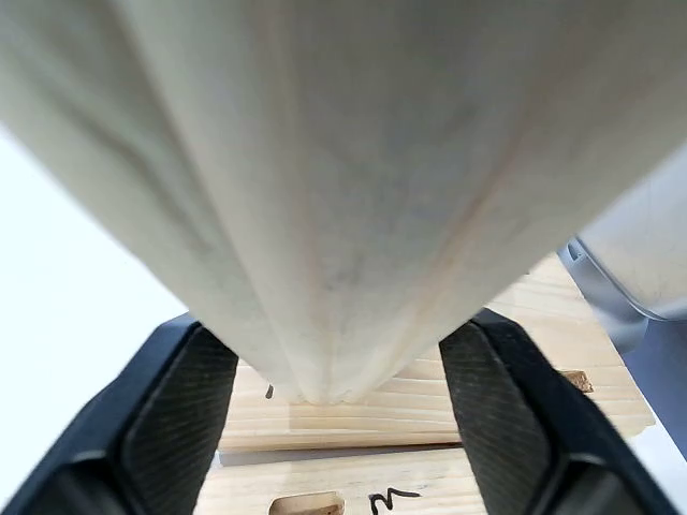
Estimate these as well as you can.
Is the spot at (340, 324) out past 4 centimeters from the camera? yep
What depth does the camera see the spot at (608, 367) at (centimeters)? About 19.1 centimeters.
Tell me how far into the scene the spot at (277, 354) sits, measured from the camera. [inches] Estimated at 3.0 inches.
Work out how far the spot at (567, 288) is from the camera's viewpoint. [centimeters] Roughly 22.6 centimeters from the viewpoint.
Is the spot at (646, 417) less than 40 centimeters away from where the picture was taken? yep
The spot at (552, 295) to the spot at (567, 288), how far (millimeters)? Best guess: 19 millimeters.
